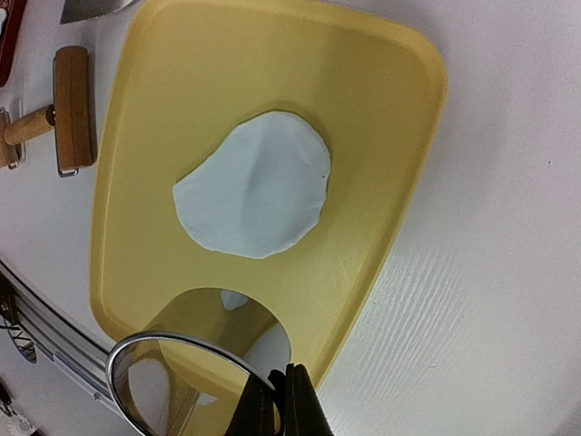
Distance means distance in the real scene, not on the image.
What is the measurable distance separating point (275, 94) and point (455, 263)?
0.15m

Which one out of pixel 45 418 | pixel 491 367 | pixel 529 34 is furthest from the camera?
pixel 45 418

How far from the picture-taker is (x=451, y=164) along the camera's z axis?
0.543 feet

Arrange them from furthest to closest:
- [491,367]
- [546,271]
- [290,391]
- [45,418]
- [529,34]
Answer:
[45,418] > [491,367] > [546,271] > [529,34] > [290,391]

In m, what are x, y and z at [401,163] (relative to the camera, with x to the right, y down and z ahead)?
(0.068, -0.032, 0.171)

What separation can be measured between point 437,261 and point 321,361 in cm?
11.0

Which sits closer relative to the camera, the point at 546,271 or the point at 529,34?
the point at 529,34

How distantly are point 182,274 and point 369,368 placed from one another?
158 millimetres

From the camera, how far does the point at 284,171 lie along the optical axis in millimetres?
187

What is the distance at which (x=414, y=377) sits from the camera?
201 millimetres

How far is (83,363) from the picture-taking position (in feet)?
0.97

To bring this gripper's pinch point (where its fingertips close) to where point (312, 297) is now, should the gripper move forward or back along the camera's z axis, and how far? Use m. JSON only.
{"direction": "forward", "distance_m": 0.110}

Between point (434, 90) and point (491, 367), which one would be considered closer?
point (434, 90)

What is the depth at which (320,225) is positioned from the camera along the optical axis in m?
0.19

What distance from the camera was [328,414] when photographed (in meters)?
0.23

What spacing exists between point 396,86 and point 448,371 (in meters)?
0.20

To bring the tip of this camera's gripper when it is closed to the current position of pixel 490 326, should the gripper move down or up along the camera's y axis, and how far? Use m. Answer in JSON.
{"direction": "down", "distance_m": 0.024}

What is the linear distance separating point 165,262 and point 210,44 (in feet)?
0.54

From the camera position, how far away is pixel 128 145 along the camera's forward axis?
21.8 cm

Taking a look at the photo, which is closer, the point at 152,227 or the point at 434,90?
the point at 434,90

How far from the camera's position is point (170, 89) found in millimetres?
199

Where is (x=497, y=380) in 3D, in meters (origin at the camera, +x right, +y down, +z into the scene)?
(0.168, 0.127, 0.184)

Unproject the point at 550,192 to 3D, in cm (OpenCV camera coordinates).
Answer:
(17.1, -1.7, 15.0)

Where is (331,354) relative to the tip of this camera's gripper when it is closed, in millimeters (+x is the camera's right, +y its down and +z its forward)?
(32, 46, 114)

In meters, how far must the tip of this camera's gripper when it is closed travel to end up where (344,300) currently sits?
0.11

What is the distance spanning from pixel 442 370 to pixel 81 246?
0.33 m

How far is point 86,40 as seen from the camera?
0.697 ft
